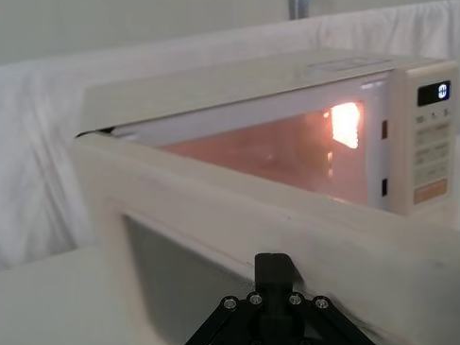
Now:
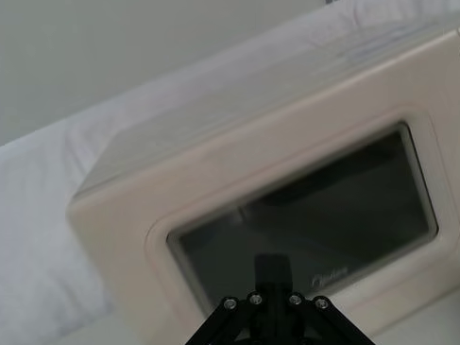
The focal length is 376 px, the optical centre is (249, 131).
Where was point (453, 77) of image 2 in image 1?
[396, 105]
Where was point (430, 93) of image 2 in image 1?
[378, 113]
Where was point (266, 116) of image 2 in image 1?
[258, 101]
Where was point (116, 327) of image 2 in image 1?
[43, 272]
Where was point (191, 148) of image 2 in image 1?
[193, 113]
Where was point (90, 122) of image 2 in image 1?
[54, 70]
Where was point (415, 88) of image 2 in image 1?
[368, 106]
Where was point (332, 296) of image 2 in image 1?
hidden
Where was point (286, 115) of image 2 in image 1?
[273, 104]
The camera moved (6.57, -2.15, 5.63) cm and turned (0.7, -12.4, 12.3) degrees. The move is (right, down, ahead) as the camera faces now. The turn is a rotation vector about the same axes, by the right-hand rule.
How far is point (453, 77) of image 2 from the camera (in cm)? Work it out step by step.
Same point in image 1: (396, 105)
Lens distortion: small
With the camera's turn undone = (396, 105) rotated by (-0.7, 12.4, -12.3) degrees = (489, 63)
Parallax in x = 489 - 453 = 36 px
Pixels from centre = 489 - 249 = 240 px
Depth = (focal length * move right - pixels from centre * move ahead) / parallax = (376 * 6.57 - 240 * 5.63) / 36 = (2470.32 - 1351.2) / 36 = 1119.12 / 36 = 31.1 cm
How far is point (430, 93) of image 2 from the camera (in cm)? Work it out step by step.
Same point in image 1: (378, 113)
Lens distortion: small
With the camera's turn undone = (378, 113) rotated by (-0.7, 12.4, -12.3) degrees = (470, 77)
Parallax in x = 470 - 430 = 40 px
Pixels from centre = 470 - 249 = 221 px
Depth = (focal length * move right - pixels from centre * move ahead) / parallax = (376 * 6.57 - 221 * 5.63) / 40 = (2470.32 - 1244.23) / 40 = 1226.09 / 40 = 30.7 cm
